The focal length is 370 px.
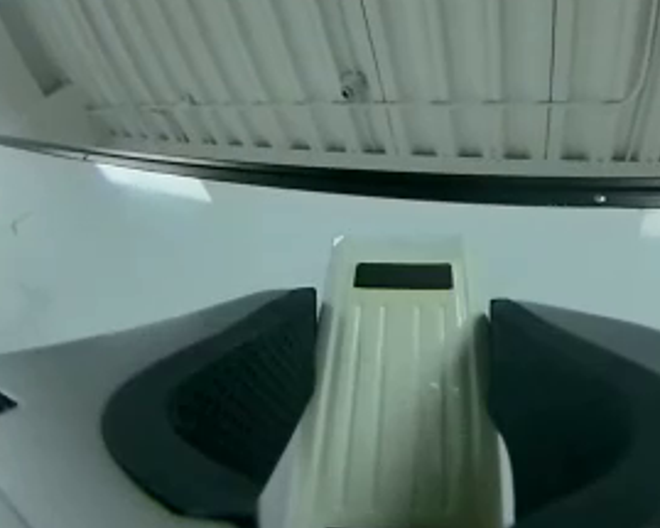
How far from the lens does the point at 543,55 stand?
3.388 feet

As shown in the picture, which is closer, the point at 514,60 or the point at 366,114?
the point at 514,60

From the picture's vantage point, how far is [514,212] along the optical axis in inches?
6.67

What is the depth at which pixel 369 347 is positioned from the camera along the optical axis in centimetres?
10.8

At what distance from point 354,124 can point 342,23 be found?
20.39 inches

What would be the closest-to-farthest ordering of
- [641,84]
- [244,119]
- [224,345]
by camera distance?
1. [224,345]
2. [641,84]
3. [244,119]

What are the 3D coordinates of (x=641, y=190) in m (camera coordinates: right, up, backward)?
(0.151, 0.024, -0.142)

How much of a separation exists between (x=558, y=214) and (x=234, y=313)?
0.149 metres

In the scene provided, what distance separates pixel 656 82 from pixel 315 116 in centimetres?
153.9

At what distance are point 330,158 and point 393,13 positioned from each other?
89.1 centimetres

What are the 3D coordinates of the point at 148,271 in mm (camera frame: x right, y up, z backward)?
(-90, -7, -190)

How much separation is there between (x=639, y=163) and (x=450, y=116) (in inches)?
35.10

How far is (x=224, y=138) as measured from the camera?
7.292ft

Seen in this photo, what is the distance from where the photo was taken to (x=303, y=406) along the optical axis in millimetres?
107

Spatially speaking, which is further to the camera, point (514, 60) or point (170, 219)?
point (514, 60)

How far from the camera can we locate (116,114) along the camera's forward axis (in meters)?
2.586

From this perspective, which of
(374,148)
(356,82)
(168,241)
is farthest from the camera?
(374,148)

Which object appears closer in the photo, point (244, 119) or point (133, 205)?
point (133, 205)

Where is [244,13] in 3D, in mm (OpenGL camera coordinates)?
(-432, 1053, -1391)

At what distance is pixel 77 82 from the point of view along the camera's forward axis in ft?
8.173

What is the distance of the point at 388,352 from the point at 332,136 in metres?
1.832

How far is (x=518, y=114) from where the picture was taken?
1285mm

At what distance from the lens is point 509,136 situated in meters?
1.396
